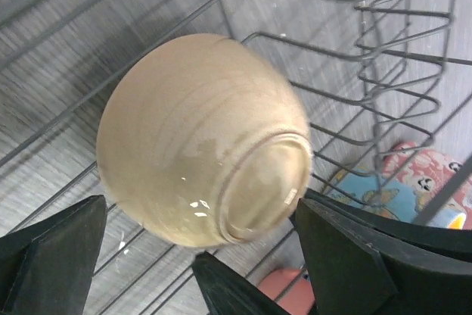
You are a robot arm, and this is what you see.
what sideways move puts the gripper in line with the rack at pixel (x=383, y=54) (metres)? Right: 0.178 metres.
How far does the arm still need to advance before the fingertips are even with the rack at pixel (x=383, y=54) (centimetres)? Approximately 20.2 centimetres.
